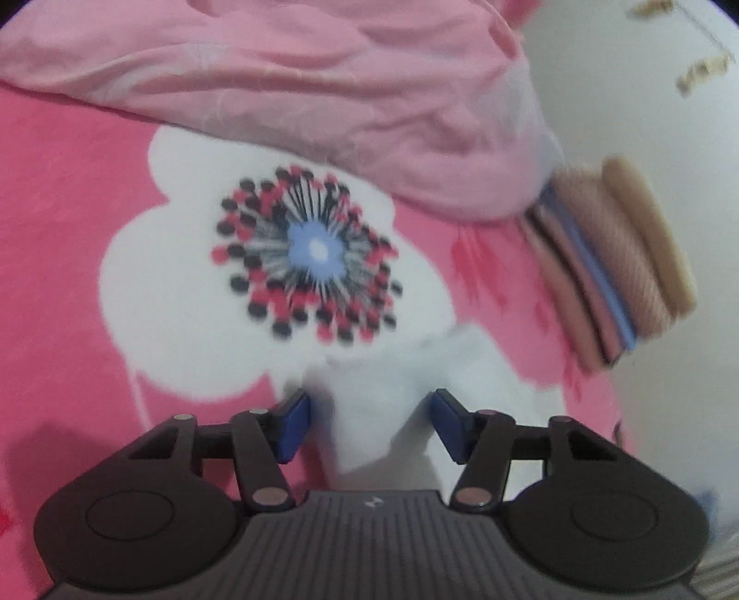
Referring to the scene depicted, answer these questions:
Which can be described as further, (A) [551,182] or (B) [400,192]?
(A) [551,182]

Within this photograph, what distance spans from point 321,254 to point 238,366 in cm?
9.2

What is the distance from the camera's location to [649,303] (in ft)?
1.171

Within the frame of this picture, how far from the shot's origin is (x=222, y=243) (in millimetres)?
167

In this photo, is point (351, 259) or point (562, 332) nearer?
point (351, 259)

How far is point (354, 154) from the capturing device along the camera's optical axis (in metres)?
0.248

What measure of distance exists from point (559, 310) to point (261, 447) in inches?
20.02

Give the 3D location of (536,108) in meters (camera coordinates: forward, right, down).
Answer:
(0.381, 0.232, -0.294)

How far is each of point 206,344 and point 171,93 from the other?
0.153 metres

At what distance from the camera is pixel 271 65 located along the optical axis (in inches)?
6.82

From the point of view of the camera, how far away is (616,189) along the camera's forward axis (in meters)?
0.374

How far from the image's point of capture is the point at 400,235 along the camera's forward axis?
0.274 meters

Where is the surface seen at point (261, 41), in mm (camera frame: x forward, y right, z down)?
(171, -75, -188)

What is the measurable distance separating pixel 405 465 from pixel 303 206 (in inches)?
6.57

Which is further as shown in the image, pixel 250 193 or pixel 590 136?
pixel 590 136

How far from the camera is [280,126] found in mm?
200

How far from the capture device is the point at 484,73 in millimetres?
269

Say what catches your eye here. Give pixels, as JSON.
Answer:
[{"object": "white garment", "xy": [383, 369]}]
